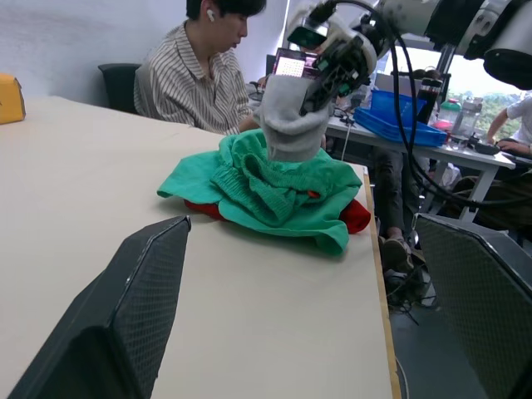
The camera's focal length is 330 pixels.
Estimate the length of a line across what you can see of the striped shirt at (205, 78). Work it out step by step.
True span: about 31.8 cm
Opposite edges: (144, 64), (244, 88)
Span in the image = sqrt((244 - 144)^2 + (88 - 64)^2) = 103 px
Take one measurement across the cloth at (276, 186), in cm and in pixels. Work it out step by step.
True span: about 22.0 cm
Opposite edges: (188, 157), (344, 208)
Span in the image = sqrt((344 - 188)^2 + (208 - 157)^2) = 164 px
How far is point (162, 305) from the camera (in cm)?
7.6
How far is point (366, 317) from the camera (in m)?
0.279
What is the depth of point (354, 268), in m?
0.336
